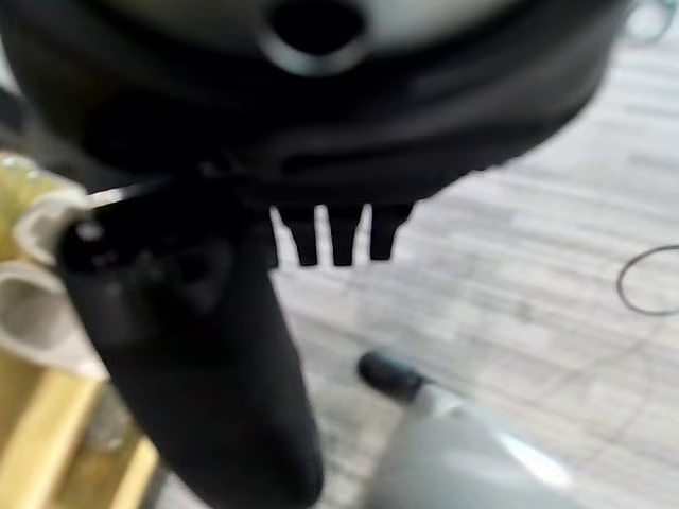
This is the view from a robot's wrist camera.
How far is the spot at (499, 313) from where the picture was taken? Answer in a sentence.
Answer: Along the camera's viewing axis, the spot at (499, 313) is 55.1 centimetres out.
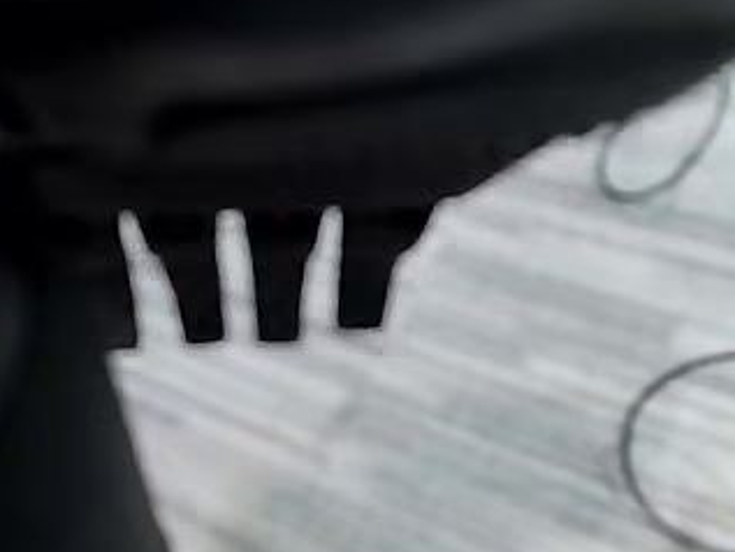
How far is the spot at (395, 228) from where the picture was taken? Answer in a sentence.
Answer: Along the camera's viewing axis, the spot at (395, 228) is 10.5 centimetres out.
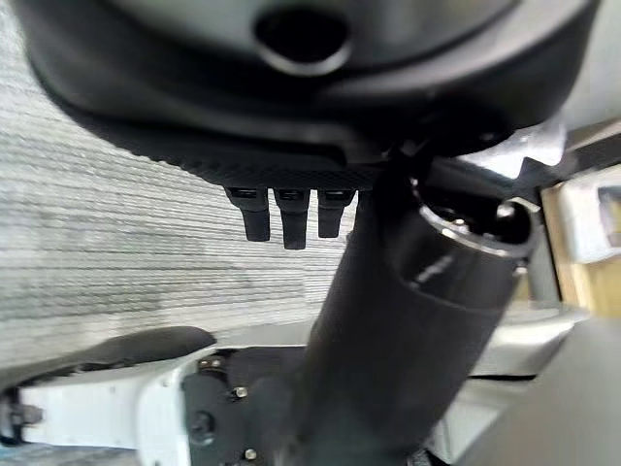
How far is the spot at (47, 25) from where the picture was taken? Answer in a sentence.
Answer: Along the camera's viewing axis, the spot at (47, 25) is 4.3 centimetres out.
